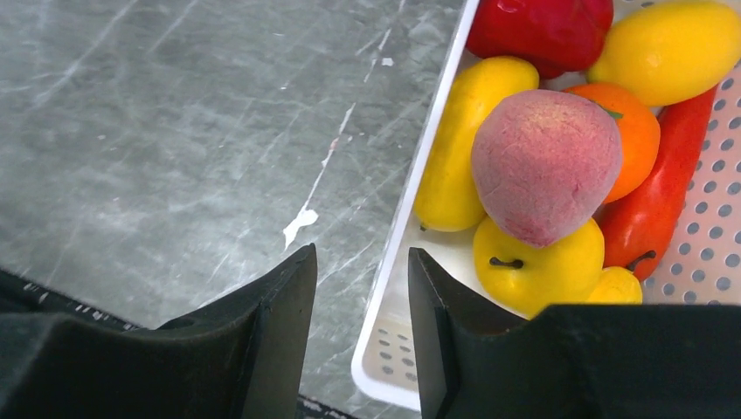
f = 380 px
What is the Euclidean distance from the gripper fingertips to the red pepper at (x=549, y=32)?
6.7 inches.

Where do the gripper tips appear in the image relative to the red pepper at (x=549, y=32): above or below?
Below.

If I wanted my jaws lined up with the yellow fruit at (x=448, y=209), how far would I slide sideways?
2.0 inches to the right.

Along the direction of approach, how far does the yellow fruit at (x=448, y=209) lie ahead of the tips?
2.7 inches.

